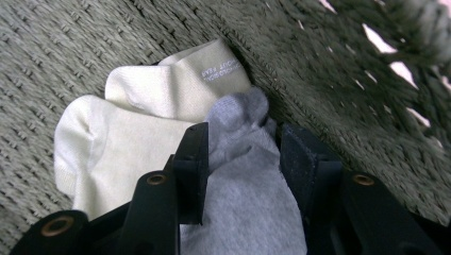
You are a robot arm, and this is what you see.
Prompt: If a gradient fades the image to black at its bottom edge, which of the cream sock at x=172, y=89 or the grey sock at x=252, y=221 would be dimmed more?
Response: The grey sock

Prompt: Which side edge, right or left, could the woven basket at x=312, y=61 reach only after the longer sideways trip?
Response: Left

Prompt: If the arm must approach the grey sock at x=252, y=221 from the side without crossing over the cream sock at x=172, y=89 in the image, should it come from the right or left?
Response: Right

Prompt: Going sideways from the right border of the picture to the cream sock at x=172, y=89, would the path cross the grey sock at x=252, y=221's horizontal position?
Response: Yes

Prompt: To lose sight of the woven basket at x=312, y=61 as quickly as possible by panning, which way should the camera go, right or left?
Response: Left

